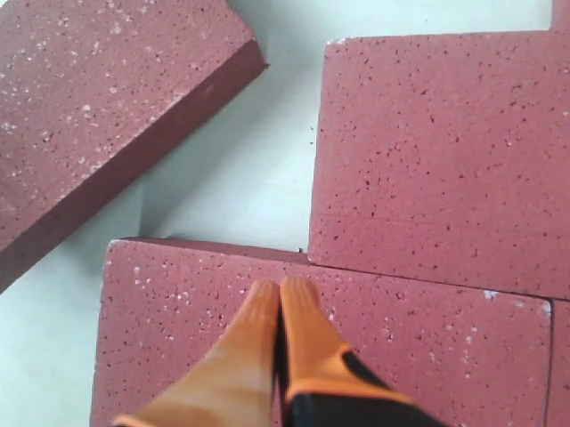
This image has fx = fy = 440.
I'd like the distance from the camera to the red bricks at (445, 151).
8.2 in.
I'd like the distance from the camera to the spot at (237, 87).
11.2 in.
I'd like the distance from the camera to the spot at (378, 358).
8.4 in.
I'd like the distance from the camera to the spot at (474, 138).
8.1 in.
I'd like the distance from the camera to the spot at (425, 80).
8.4 in.
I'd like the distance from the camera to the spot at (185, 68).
9.4 in.
